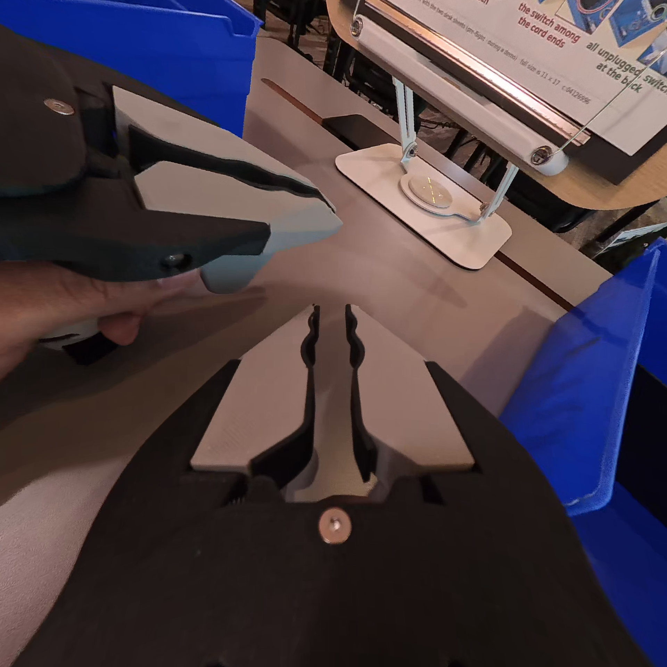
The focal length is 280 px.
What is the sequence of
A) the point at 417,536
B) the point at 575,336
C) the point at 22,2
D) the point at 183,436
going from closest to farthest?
the point at 417,536 → the point at 183,436 → the point at 22,2 → the point at 575,336

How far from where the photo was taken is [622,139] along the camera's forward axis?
0.178m

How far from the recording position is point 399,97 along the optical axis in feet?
0.984

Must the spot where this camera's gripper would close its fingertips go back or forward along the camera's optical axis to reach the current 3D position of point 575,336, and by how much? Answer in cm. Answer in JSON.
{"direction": "forward", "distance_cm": 5.9}

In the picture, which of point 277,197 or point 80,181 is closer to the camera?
point 80,181

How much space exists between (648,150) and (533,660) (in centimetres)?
26.9

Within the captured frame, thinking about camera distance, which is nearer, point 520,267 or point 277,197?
point 277,197

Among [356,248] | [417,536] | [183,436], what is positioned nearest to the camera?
[417,536]

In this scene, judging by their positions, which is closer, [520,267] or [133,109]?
[133,109]

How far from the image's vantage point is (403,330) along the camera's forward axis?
0.771 feet

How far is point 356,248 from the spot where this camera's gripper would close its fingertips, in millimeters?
143

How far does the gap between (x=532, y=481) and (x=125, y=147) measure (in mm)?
158

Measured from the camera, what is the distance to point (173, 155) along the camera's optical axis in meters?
0.104

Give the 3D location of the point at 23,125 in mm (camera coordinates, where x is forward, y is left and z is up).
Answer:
(68, 75, 51)

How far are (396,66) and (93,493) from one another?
1.140 feet

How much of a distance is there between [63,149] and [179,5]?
1.110 feet

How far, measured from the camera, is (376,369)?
0.091 meters

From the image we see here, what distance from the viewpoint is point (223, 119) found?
0.269m

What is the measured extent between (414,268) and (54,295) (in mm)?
267

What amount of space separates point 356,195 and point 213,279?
0.254m

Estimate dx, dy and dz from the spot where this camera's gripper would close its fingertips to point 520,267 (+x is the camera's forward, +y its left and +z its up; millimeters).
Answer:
(196, -234, 68)

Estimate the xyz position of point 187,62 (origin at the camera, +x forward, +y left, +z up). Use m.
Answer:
(0.213, 0.111, 0.206)

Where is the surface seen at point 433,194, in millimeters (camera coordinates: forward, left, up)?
(362, -129, 180)

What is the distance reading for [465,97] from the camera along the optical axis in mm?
207

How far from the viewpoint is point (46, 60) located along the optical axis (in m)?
0.083

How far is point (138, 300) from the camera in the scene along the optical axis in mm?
105

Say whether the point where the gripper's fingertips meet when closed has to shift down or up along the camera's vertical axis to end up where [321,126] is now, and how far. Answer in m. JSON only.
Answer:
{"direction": "up", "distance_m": 0.284}
